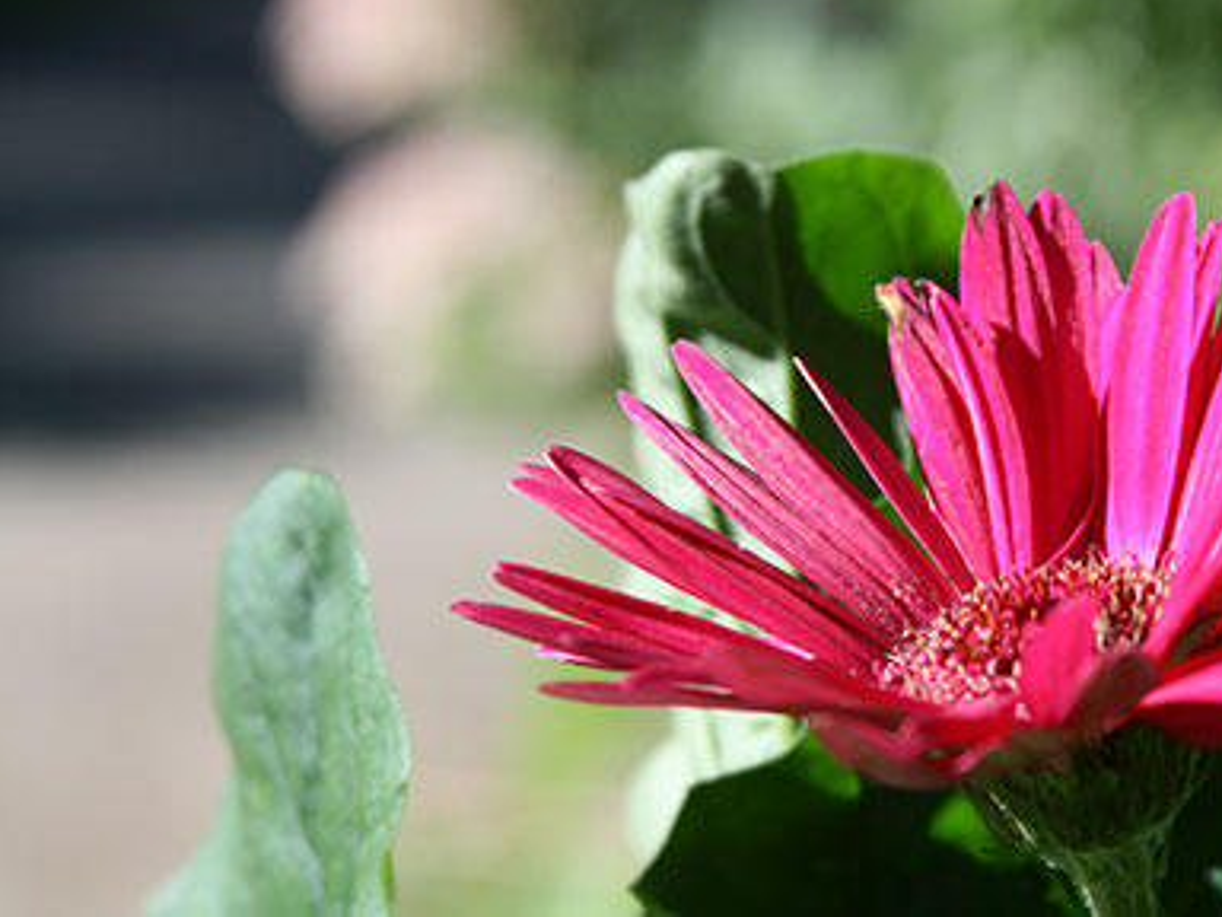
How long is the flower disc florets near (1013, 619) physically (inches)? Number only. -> 1.0
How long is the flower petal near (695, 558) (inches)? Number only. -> 1.2
